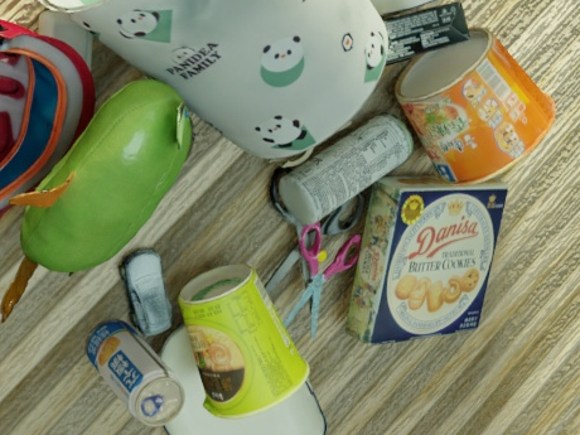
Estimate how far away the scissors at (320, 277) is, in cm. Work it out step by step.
Edges: (306, 225), (287, 324)
Real span parallel to the image plane ≈ 10.7 cm
Apparent span = sqrt((306 - 287)^2 + (324 - 225)^2) = 101 px
Focal length ≈ 1160 px
Depth = focal length * real span / apparent span = 1160 * 10.7 / 101 = 122.9 cm
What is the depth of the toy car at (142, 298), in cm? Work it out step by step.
Edges: (136, 249), (156, 336)
Real span parallel to the image plane ≈ 8.9 cm
Apparent span = sqrt((156 - 136)^2 + (336 - 249)^2) = 89 px
Depth = focal length * real span / apparent span = 1160 * 8.9 / 89 = 116.0 cm
